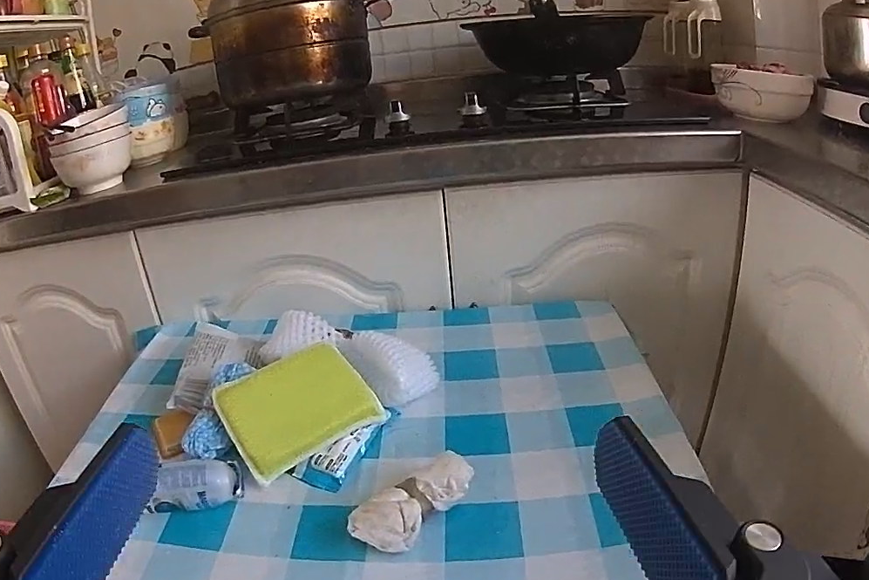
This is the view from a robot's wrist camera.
**Question:** Suppose the yellow-green sponge gets flicked horizontally so it leaves the picture as soon as possible. Does it go right or left?
**Answer:** left

**Question:** Suppose the image is mirrored so that its top and bottom trade places. Is the yellow-green sponge then on the left or right side?
**Answer:** left

